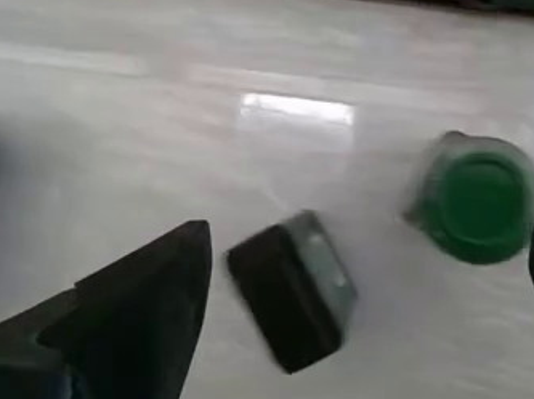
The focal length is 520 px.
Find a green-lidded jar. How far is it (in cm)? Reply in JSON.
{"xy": [475, 199], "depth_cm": 18.3}
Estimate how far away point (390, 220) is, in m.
0.292
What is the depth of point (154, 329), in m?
0.080
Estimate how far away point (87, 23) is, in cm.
32.9
